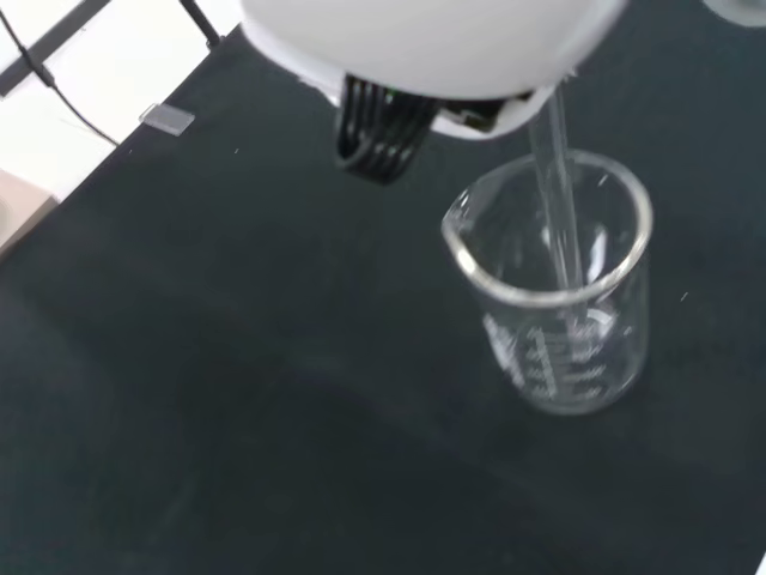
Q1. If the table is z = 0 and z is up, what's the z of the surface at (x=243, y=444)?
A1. 0.0 inches

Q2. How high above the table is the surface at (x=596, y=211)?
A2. 3.0 inches

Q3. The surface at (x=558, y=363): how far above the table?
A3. 2.0 inches

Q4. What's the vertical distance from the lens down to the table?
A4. 12.0 inches

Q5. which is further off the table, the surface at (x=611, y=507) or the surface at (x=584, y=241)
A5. The surface at (x=584, y=241)

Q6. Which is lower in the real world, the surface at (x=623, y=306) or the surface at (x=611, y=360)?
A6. The surface at (x=611, y=360)

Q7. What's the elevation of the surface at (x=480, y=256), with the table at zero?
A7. 3.0 inches

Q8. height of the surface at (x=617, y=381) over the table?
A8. 0.8 inches

